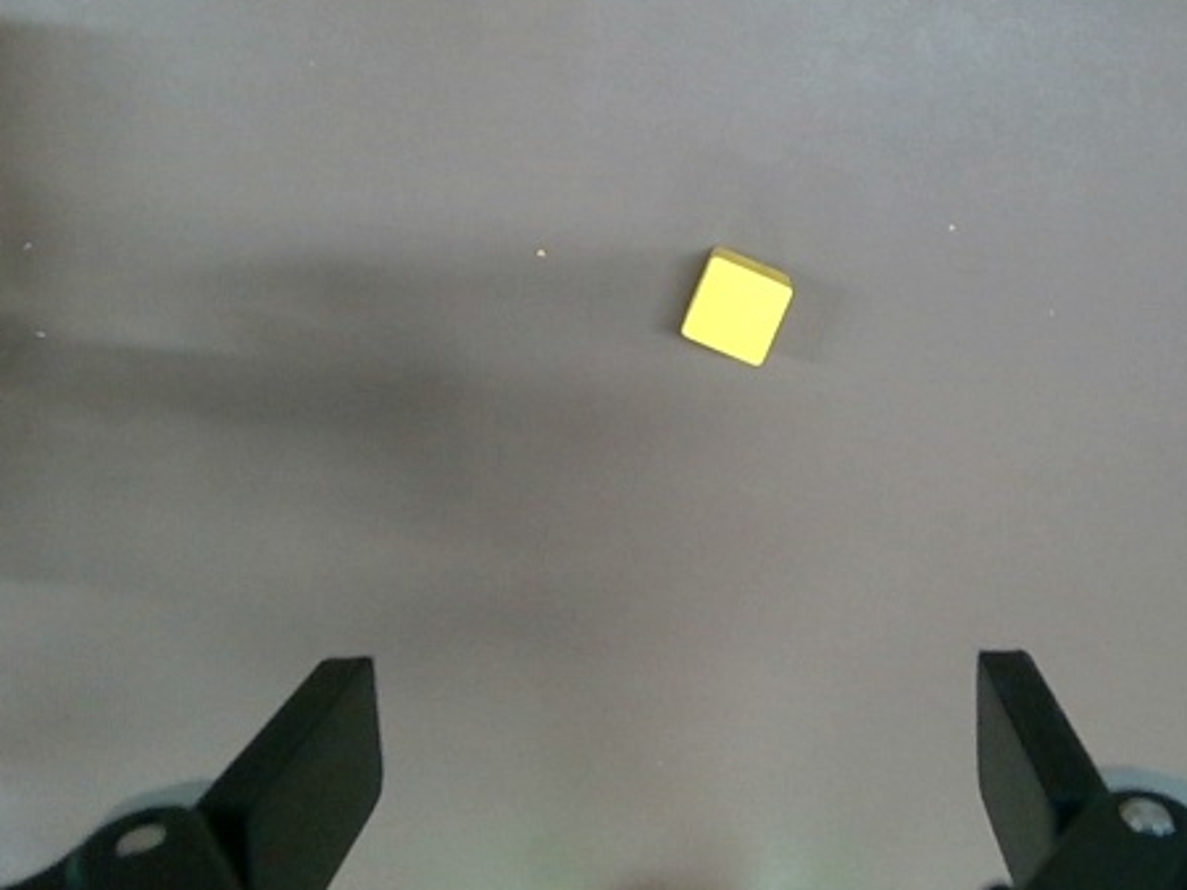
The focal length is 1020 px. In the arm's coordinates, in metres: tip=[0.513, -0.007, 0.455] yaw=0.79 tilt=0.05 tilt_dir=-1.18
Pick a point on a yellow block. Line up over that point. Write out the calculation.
Yellow block: pixel (735, 312)
Where the gripper would land: (734, 289)
Offset right in the image ≈ 0.000 m
Offset up in the image ≈ -0.013 m
Image right, in the arm's axes = (cos(yaw), sin(yaw)) = (cos(0.79), sin(0.79)) = (0.704, 0.710)
Image up, in the arm's axes = (-sin(yaw), cos(yaw)) = (-0.710, 0.704)
Move = offset right · image right + offset up · image up = 0.000 · (0.704, 0.710) + (-0.013) · (-0.710, 0.704) = (0.009, -0.009) m
Goal = tip + move = (0.513, -0.007) + (0.009, -0.009) = (0.522, -0.016) m
Length of the move = √(0.009² + (-0.009)²) = 0.013 m
Lined up before moving (within 0.02 m)? 0.013 < 0.02, so yes
